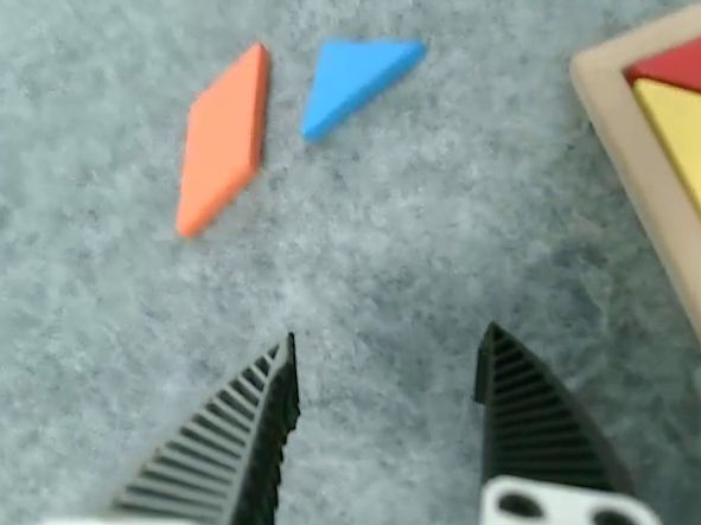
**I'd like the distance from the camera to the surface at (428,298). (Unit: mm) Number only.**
166

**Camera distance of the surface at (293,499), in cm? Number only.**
16.7

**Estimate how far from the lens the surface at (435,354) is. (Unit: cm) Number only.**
16.3

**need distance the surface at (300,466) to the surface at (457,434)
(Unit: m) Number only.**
0.050

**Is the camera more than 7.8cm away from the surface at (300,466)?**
yep

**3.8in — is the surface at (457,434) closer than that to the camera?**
nope

